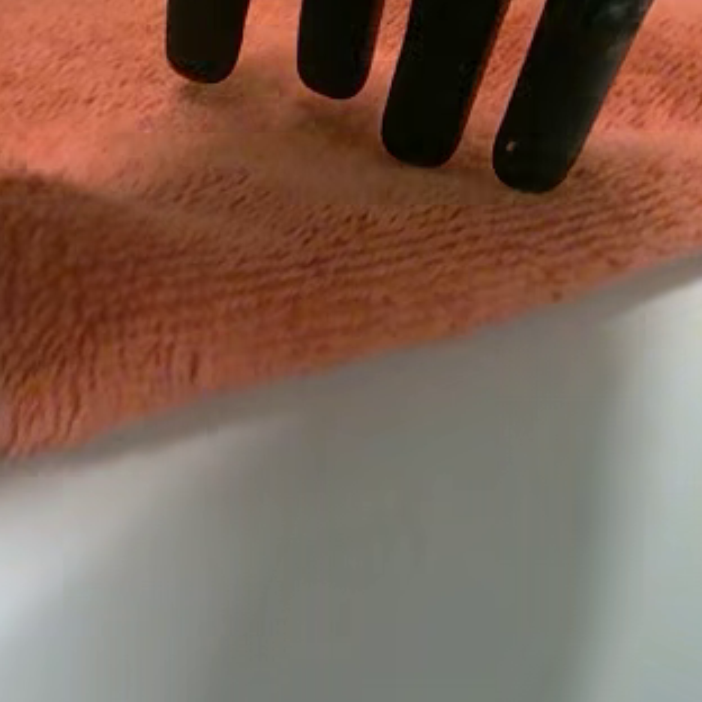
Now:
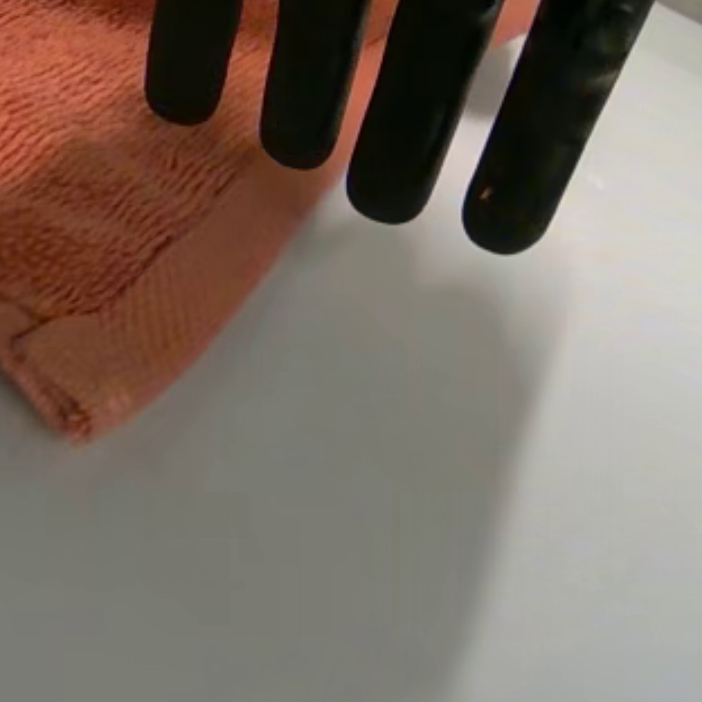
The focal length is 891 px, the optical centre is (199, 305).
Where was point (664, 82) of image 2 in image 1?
out of view
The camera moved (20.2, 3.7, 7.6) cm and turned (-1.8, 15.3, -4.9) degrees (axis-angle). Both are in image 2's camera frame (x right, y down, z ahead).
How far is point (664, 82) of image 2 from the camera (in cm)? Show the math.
In image 1: out of view, so can't triangulate
Depth by eye ≈ 42.4 cm
